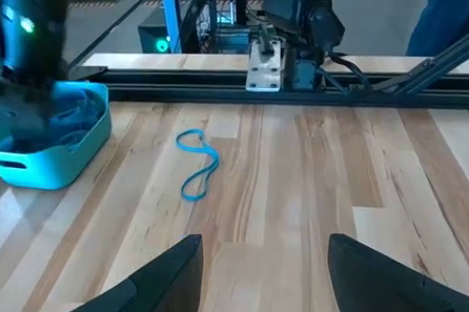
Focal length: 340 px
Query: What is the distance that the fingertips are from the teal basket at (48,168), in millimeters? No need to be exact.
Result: 323 mm
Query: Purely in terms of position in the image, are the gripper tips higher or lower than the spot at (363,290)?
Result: higher
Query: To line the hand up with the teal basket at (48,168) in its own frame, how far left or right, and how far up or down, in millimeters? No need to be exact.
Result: 209 mm left, then 42 mm down
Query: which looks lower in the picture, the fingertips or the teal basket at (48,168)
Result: the fingertips
